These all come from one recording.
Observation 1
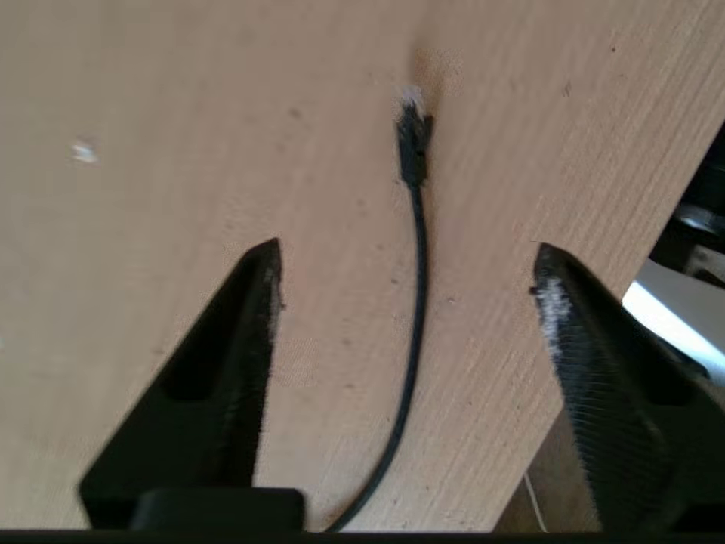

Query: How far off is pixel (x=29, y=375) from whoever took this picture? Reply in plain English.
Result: Estimated at 0.285 metres.
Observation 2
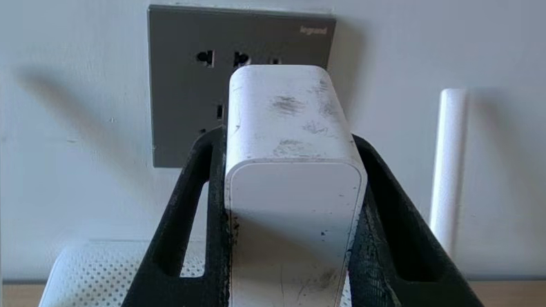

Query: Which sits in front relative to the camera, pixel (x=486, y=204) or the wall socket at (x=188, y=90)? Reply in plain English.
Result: The wall socket at (x=188, y=90), it seems.
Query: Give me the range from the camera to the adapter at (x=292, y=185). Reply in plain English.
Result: Roughly 0.093 metres from the viewpoint.
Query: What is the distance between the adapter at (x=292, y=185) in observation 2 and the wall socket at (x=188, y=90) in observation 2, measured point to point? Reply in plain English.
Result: Somewhere around 0.144 metres.
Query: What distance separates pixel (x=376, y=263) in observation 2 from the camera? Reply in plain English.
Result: Close to 0.084 metres.
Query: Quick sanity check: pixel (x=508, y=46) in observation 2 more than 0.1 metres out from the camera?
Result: Yes.
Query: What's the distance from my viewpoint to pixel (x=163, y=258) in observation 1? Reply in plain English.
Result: Around 0.257 metres.
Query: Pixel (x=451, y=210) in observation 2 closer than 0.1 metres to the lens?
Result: No.
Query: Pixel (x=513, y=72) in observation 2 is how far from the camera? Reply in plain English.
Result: 0.263 metres, roughly.
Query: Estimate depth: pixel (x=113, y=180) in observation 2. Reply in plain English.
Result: About 0.255 metres from the camera.
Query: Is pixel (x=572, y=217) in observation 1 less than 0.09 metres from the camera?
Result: No.
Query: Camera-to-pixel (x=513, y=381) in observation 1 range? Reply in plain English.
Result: It's 0.228 metres away.
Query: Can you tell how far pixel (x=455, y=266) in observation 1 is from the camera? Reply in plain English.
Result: It's roughly 0.226 metres from the lens.
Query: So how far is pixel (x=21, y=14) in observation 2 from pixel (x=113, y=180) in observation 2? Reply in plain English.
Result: Roughly 0.099 metres.
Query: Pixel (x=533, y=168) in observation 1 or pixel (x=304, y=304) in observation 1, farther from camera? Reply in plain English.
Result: Pixel (x=304, y=304) in observation 1 lies farther out.
